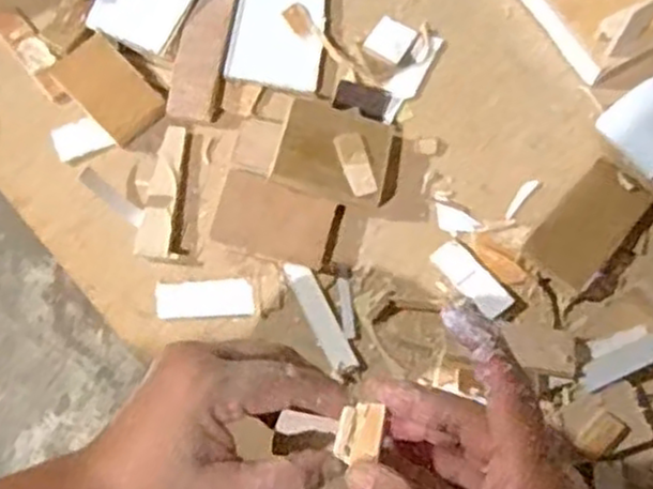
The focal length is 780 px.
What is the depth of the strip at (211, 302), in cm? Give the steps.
Edges: (154, 302), (255, 297)
Real size ~ 6.7 cm
Size in pixels = sqrt((255 - 154)**2 + (302 - 297)**2) = 101 px
Distance = focal length * real size / size in pixels = 780 * 6.7 / 101 = 51.7 cm
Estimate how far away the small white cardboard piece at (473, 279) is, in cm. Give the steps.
Edges: (439, 247), (504, 315)
Real size ~ 6.3 cm
Size in pixels = sqrt((504 - 439)**2 + (315 - 247)**2) = 94 px
Distance = focal length * real size / size in pixels = 780 * 6.3 / 94 = 52.3 cm
